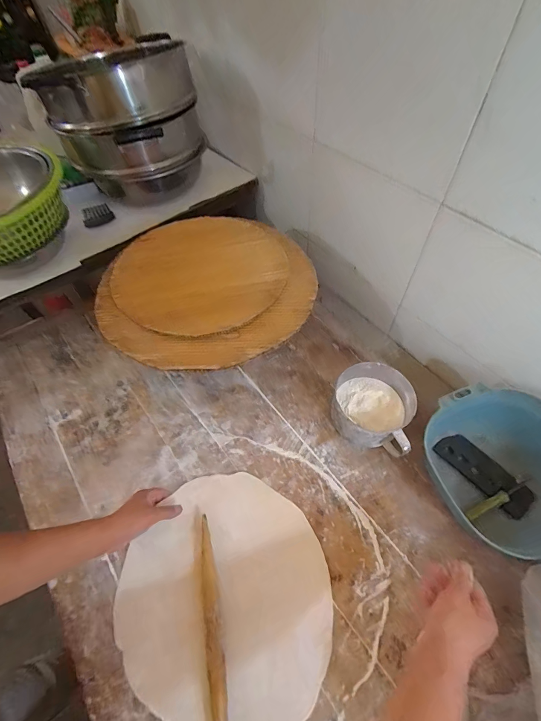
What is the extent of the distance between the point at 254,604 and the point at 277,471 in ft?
0.675

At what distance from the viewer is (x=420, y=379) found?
0.780 meters

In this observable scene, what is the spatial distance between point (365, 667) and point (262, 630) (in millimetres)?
154

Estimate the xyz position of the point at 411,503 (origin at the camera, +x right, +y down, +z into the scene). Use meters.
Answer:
(0.259, 0.263, 0.596)

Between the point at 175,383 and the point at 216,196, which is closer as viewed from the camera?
the point at 175,383

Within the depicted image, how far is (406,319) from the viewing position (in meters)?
0.772

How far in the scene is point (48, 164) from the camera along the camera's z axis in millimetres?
720

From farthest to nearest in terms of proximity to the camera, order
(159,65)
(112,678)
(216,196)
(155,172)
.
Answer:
(216,196), (155,172), (159,65), (112,678)

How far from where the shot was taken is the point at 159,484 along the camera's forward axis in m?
0.600

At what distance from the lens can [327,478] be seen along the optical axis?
60.1 centimetres

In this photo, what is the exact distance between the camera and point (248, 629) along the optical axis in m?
0.496

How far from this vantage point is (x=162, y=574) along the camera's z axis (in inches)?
20.78

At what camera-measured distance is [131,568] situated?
52.8 cm

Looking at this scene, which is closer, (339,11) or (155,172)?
(339,11)

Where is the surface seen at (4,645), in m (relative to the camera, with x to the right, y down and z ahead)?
(-0.776, 0.831, 0.944)

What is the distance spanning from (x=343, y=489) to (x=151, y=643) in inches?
14.81

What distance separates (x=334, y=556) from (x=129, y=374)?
553 millimetres

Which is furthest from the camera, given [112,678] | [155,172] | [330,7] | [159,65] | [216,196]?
[216,196]

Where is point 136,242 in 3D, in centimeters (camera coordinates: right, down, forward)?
(-31.6, -27.7, 76.3)

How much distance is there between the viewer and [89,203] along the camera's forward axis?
3.037 feet

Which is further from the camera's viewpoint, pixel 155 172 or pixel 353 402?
pixel 155 172

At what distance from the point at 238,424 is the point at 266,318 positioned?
22.1 cm

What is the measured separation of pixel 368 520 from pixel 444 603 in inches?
7.91
